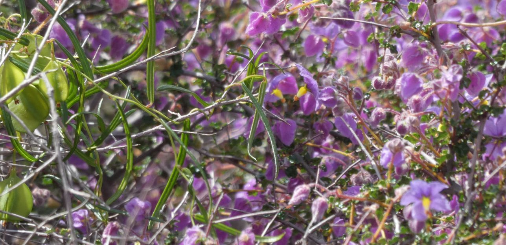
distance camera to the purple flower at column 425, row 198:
31.6 centimetres
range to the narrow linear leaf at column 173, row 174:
37.5 centimetres
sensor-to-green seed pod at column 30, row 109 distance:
34.8 centimetres
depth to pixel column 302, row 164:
43.8 centimetres
